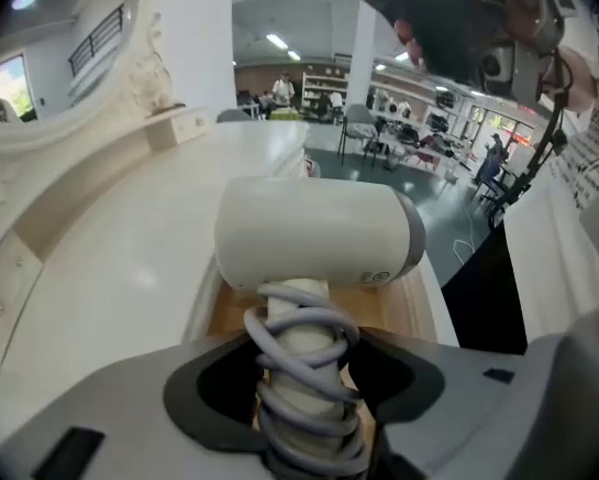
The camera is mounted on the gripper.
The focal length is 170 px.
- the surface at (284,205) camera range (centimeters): 7
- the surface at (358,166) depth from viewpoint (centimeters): 214
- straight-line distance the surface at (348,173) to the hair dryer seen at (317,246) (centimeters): 219
